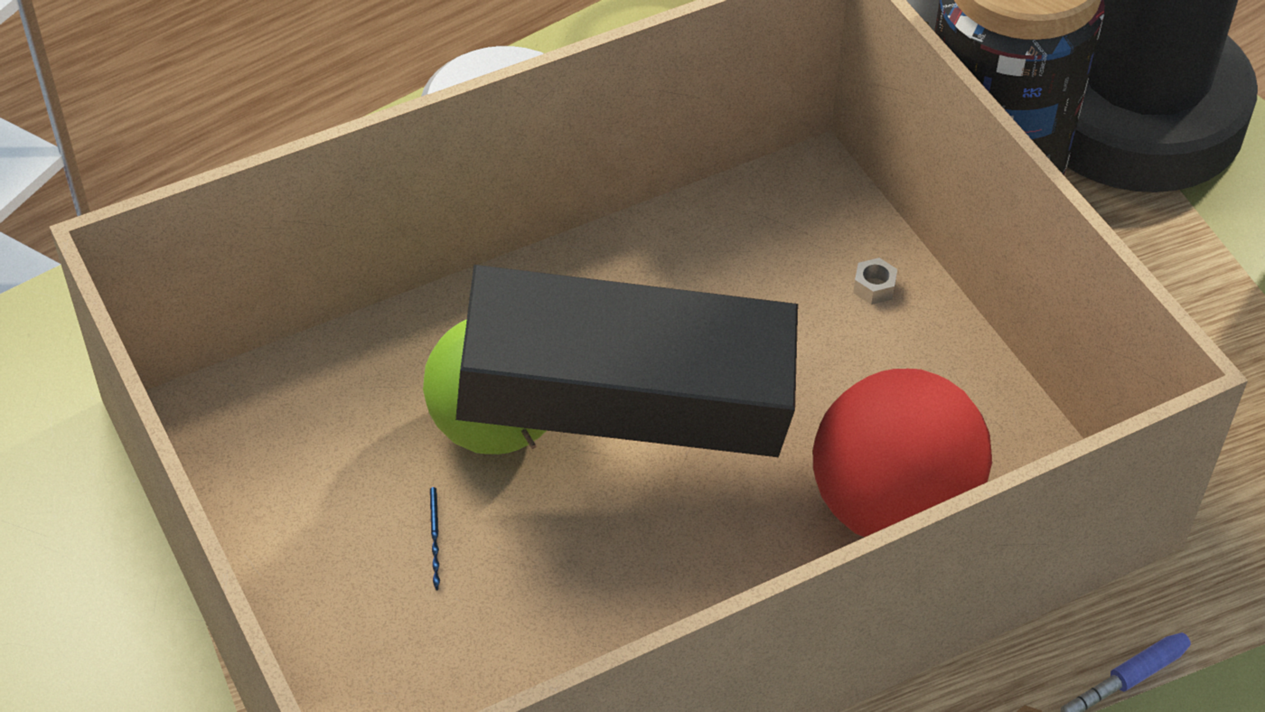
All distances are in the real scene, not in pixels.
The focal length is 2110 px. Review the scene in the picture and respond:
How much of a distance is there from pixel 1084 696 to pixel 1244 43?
5.238 feet

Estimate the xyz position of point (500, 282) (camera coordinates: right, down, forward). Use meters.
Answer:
(-0.056, -0.031, 0.888)

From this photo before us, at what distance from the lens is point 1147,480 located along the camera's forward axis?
86.8 centimetres

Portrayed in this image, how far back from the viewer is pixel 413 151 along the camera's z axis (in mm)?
957

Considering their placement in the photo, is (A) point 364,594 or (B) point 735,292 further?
(B) point 735,292

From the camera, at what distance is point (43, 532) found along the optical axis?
3.077 feet

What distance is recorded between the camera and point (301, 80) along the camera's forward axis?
2.270 meters

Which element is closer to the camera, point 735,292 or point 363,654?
point 363,654

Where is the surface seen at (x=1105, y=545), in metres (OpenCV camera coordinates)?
(0.201, 0.080, 0.895)

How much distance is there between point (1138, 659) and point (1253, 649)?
2.19 inches

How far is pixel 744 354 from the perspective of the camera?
34.76 inches

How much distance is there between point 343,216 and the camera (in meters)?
0.965

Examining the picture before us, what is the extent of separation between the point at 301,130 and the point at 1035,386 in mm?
1366

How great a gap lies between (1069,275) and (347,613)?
349 millimetres

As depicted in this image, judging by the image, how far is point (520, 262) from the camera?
3.403 ft

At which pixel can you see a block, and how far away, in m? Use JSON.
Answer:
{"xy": [628, 361], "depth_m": 0.874}

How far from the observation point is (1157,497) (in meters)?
0.886

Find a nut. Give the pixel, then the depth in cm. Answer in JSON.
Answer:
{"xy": [875, 272], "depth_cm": 103.0}

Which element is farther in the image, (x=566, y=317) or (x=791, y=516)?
(x=791, y=516)
